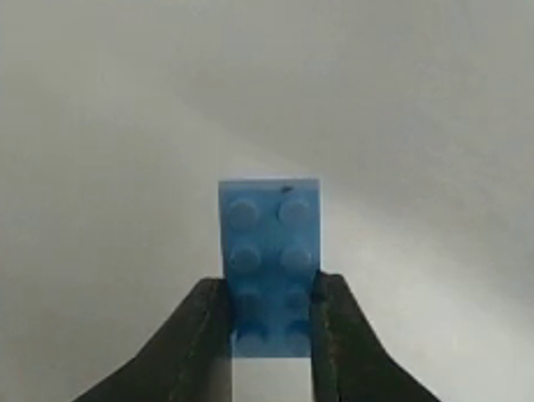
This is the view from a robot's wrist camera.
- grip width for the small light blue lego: 0.015 m.
